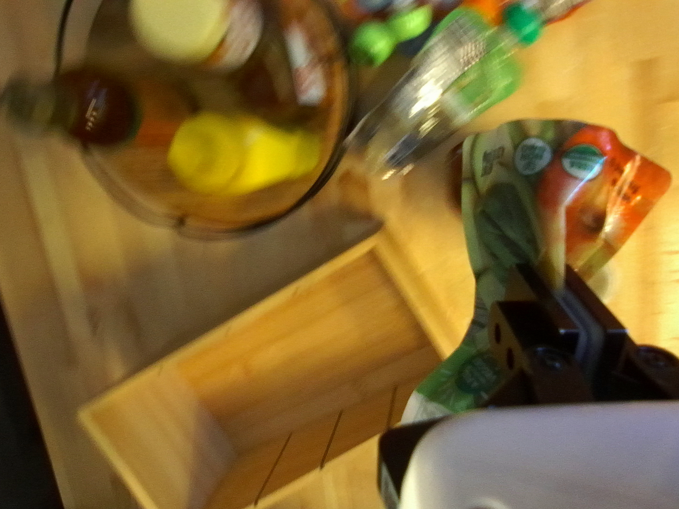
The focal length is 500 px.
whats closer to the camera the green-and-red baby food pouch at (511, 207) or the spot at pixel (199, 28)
Looks like the green-and-red baby food pouch at (511, 207).
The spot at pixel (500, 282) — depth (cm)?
The camera is 16.3 cm from the spot at pixel (500, 282).
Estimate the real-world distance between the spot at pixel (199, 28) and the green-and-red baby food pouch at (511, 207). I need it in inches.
Best guess: 5.4 in.
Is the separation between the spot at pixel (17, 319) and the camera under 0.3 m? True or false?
False.
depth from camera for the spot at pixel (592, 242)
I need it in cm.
Close to 15.7 cm.
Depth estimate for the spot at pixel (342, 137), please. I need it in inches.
Approximately 15.5 in.
